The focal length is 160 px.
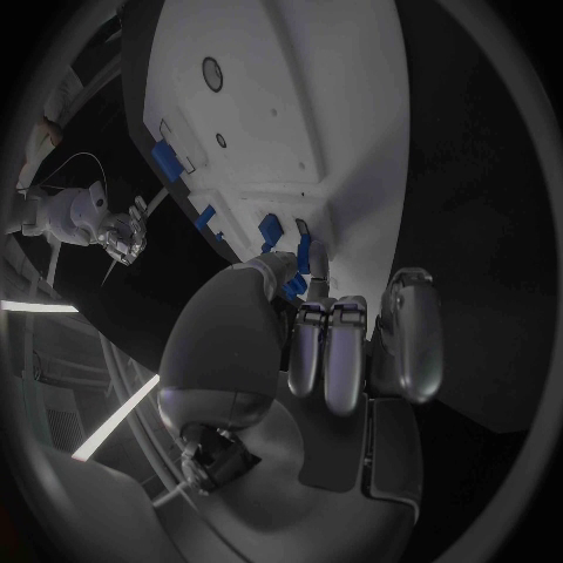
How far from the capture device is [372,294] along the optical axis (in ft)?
0.500

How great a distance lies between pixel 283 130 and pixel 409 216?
0.087m

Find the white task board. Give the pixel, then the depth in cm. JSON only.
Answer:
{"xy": [293, 117], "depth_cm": 6.7}

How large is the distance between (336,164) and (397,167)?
0.037 metres

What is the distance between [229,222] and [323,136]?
20.8 centimetres

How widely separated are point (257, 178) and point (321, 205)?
0.062 m

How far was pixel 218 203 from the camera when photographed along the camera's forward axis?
0.224 meters

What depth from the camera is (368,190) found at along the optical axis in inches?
3.22

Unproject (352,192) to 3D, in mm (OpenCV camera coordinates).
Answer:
(44, -46, 91)

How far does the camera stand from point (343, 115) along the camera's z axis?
0.060 m

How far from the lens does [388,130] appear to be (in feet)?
0.168

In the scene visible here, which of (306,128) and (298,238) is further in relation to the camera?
(298,238)

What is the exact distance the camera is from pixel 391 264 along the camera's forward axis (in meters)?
0.108

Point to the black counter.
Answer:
[469, 211]

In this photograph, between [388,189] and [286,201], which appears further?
[286,201]

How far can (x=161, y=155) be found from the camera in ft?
0.584

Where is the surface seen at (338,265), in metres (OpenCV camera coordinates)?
(0.056, -0.014, 0.159)

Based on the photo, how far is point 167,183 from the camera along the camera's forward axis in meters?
0.436
